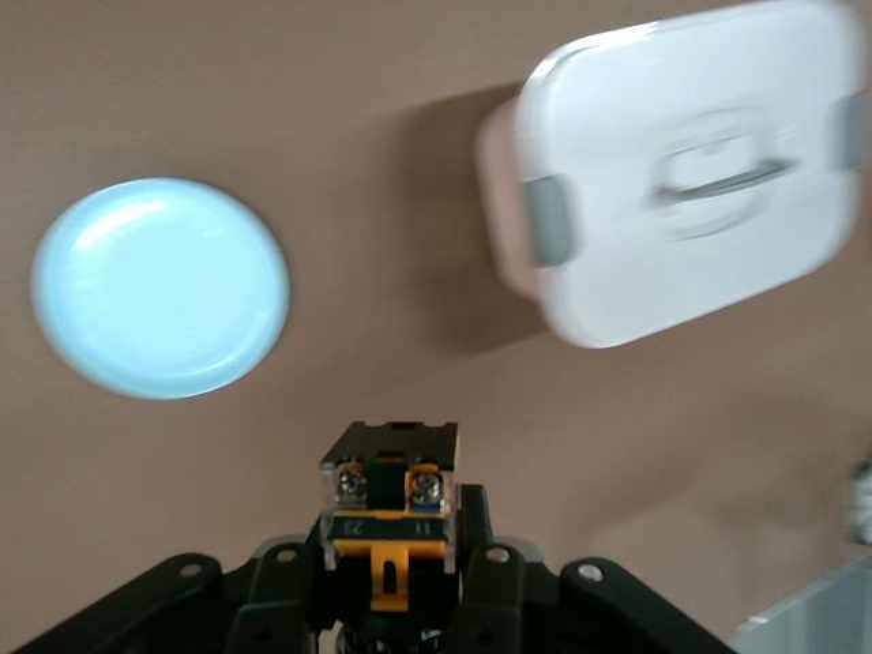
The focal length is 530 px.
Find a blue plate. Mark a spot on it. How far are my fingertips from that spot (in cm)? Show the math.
Where the fingertips would meet: pixel (407, 532), depth ≈ 16.4 cm
Blue plate: pixel (161, 296), depth ≈ 45.1 cm
Forward = object depth − fingertip depth = 45.1 − 16.4 = 28.7 cm
Right of the fingertips ≈ -22.9 cm
Down from the fingertips ≈ -9.4 cm
Distance = √(forward² + right² + down²) = √(28.7² + (-22.9)² + (-9.4)²) = 37.9 cm
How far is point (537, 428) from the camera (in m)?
0.623
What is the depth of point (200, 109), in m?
0.432
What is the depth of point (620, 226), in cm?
41.4
